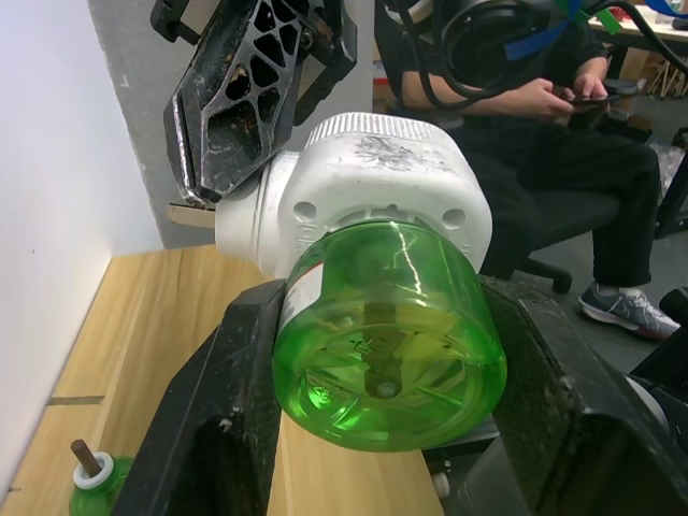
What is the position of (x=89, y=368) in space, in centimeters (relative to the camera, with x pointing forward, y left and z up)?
(38.5, 23.2, -10.1)

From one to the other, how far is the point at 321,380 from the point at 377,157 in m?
0.05

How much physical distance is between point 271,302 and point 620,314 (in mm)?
1295

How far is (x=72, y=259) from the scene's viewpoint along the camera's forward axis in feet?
1.42

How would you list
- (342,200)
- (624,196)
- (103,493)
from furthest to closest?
(624,196), (103,493), (342,200)

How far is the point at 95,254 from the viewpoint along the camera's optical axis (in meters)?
0.48

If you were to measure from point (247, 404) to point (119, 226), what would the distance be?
585 mm

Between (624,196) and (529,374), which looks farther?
(624,196)

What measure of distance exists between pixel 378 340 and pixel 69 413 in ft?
1.24

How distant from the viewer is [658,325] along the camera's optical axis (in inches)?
42.81

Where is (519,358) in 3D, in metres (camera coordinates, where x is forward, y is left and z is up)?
(0.071, -0.029, -0.017)

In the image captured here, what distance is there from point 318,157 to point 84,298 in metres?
0.45

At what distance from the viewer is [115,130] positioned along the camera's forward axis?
1.956ft

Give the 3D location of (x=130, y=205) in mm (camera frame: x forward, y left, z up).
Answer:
(614, 310, 74)

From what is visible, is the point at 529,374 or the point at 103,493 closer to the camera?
the point at 529,374

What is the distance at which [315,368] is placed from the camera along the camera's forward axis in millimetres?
76

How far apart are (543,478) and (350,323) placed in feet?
0.12

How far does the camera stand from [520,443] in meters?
0.07

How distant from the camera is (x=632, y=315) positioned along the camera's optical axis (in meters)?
1.11

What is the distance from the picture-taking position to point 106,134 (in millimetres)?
565

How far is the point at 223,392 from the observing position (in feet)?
0.20

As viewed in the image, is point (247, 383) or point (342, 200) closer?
point (247, 383)

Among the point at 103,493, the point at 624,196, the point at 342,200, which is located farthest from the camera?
the point at 624,196
